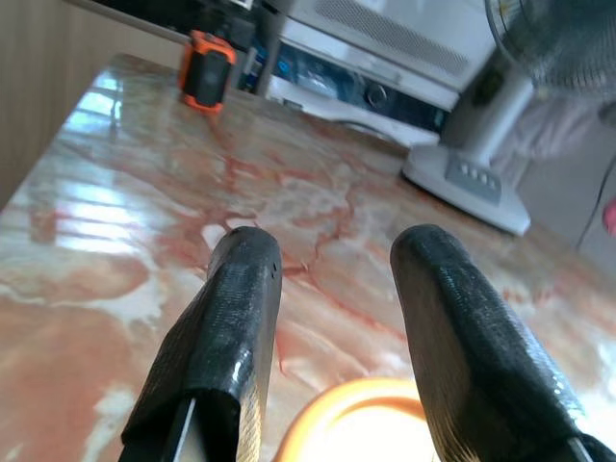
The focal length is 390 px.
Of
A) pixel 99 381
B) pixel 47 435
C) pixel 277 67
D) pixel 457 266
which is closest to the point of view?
pixel 457 266

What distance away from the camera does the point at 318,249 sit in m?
0.36

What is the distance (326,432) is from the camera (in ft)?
0.50

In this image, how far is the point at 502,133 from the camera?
71.4 cm

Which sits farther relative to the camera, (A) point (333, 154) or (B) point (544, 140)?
(B) point (544, 140)

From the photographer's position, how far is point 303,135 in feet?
2.11

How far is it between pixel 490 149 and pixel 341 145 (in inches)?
11.28

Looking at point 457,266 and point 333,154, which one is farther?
point 333,154

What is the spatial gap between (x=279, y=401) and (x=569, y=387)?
17.9 centimetres

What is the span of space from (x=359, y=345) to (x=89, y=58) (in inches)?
36.96

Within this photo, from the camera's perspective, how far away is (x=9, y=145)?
0.94m

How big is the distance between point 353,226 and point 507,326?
0.37 meters

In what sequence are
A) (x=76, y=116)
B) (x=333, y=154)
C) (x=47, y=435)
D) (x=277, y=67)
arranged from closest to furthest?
(x=47, y=435)
(x=76, y=116)
(x=333, y=154)
(x=277, y=67)

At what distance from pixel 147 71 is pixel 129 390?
0.57 metres

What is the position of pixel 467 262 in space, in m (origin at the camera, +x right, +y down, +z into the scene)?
(0.033, 0.006, 0.081)

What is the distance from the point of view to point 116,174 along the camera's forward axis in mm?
334

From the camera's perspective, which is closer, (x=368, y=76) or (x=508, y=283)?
(x=508, y=283)

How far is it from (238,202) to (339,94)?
2.221 ft

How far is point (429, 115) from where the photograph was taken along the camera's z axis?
1.06m

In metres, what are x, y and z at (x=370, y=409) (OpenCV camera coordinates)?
(0.026, 0.078, 0.171)

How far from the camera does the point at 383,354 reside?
0.918 ft

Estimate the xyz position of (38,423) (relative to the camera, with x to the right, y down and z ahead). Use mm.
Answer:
(-113, 80, 161)

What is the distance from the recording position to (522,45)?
0.60 meters
